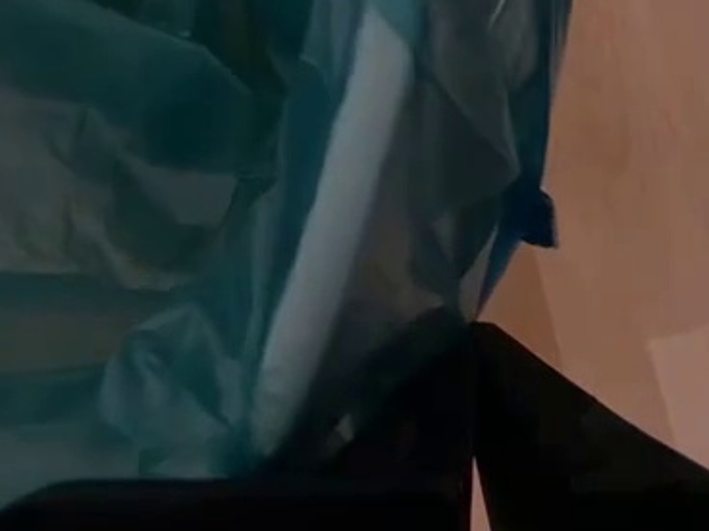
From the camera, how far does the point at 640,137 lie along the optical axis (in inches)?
12.23

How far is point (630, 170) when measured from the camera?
31.0 cm

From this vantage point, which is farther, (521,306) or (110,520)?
(521,306)

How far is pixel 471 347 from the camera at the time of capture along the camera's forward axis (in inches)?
3.65

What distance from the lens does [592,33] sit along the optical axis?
0.324m

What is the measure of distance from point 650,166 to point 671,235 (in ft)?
0.124

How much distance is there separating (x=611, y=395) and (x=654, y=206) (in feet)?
0.323

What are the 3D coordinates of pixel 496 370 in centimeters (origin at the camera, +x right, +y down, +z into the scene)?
(1.9, 1.4, 8.4)

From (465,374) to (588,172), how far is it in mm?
266

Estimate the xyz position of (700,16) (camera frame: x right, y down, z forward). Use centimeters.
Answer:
(18.3, -13.2, 30.7)

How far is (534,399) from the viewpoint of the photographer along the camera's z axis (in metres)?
0.074

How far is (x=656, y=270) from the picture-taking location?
0.301m

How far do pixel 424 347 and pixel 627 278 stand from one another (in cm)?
24.7

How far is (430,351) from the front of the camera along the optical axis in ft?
0.308

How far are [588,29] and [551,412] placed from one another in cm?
31.2

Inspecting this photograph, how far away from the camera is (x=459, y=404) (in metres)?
0.073

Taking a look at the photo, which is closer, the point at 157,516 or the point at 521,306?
the point at 157,516

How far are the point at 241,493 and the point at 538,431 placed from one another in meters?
0.041

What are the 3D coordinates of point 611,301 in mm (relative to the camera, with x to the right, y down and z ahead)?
(131, 18, 306)

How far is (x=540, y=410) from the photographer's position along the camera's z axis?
0.071 m
